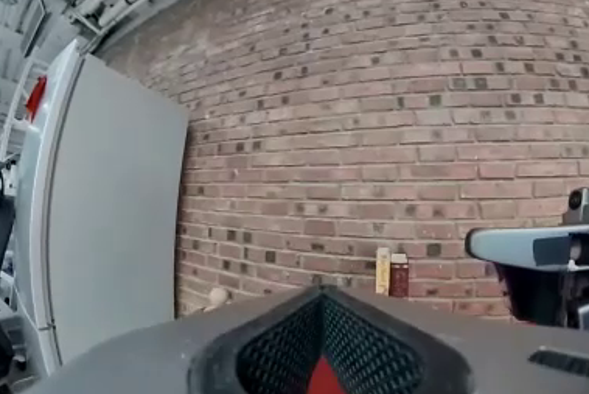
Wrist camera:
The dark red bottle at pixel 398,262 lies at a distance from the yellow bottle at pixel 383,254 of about 45 millimetres.
